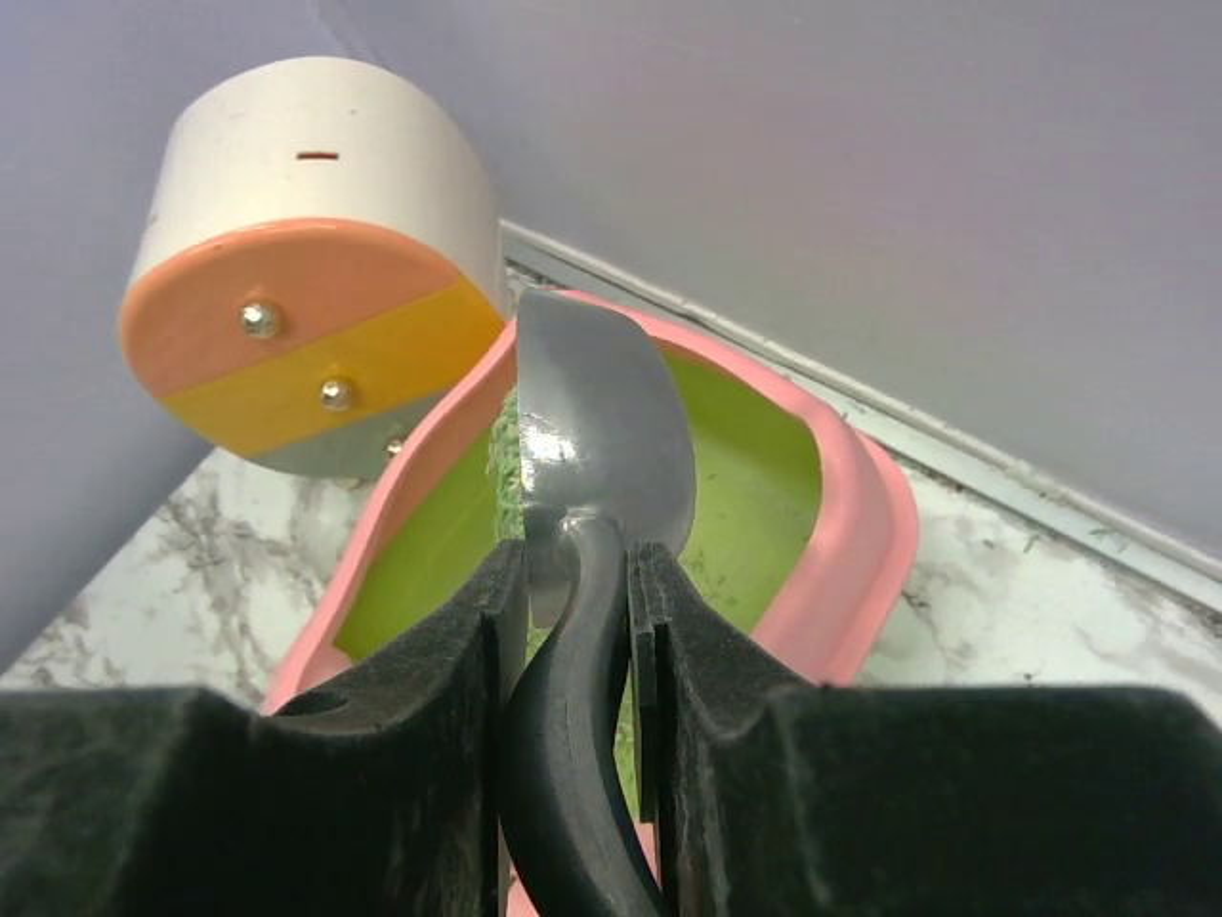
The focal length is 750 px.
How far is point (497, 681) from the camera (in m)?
0.102
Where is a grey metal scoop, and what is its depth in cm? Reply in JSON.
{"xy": [608, 459], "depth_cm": 16.3}
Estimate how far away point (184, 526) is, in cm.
65.8
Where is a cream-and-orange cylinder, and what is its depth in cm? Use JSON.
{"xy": [316, 287], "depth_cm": 41.9}
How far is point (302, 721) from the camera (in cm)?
6.5
